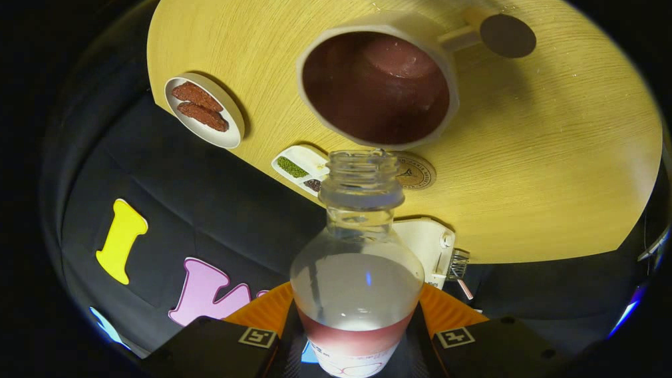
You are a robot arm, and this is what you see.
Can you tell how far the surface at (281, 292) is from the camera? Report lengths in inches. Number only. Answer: 4.5
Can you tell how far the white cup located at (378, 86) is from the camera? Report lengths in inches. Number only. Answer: 6.1
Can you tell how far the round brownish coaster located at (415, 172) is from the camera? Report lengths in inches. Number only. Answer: 11.6
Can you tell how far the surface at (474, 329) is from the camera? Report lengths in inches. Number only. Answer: 2.3
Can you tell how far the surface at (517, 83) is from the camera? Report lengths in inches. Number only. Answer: 4.4
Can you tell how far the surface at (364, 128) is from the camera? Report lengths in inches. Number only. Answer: 5.5
